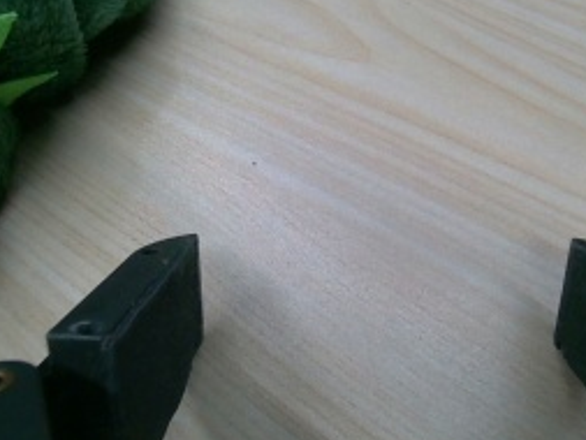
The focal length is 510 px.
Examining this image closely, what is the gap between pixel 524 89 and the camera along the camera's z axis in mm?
135

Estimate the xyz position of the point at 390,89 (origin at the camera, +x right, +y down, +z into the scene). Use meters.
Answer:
(0.027, -0.036, 0.138)

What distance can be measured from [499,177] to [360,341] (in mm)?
54

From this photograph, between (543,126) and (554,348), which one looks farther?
(543,126)

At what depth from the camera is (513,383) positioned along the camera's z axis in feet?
0.318

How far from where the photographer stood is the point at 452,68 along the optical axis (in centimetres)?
14.0

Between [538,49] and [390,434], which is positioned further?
[538,49]

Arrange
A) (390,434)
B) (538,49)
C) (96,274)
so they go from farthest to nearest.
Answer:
(538,49)
(96,274)
(390,434)

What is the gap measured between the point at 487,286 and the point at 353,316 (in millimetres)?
30

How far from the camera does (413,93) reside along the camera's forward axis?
0.447 feet

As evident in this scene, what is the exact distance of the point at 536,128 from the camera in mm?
128

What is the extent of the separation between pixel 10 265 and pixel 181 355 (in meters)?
0.060

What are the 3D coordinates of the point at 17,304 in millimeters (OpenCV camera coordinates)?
(-59, 18, 113)

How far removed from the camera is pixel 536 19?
0.487ft

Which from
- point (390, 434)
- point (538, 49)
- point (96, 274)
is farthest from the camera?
point (538, 49)

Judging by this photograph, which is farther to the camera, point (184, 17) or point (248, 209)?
point (184, 17)

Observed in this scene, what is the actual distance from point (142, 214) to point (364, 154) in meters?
0.056

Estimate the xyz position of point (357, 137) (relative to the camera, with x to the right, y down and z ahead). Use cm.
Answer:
(1.7, -2.1, 13.0)

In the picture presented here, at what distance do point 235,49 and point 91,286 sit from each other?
7.8 centimetres

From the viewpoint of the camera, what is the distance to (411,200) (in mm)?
119

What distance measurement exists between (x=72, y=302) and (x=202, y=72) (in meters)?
0.071

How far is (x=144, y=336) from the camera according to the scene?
6.8 centimetres

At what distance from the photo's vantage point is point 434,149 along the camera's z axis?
127 millimetres
